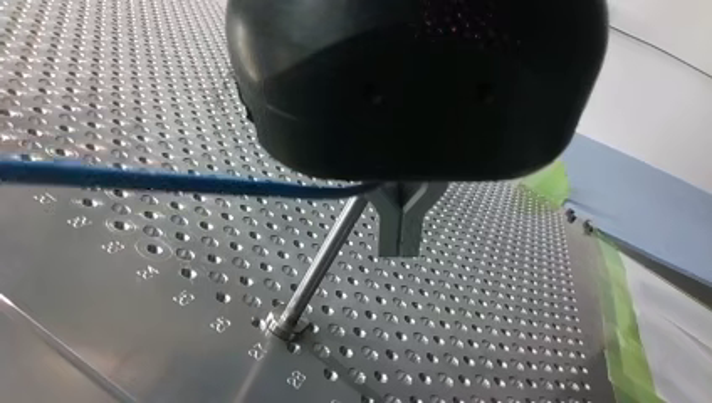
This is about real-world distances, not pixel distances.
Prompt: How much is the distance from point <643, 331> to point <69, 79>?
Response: 53.3cm

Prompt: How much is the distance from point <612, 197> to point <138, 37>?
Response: 82.1cm

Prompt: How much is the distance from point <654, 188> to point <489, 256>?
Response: 78.3cm

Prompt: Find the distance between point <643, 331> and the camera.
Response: 49.5cm

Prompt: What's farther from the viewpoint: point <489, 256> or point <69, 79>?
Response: point <489, 256>

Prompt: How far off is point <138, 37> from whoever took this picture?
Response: 48.4cm

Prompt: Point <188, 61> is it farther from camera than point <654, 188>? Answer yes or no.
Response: no

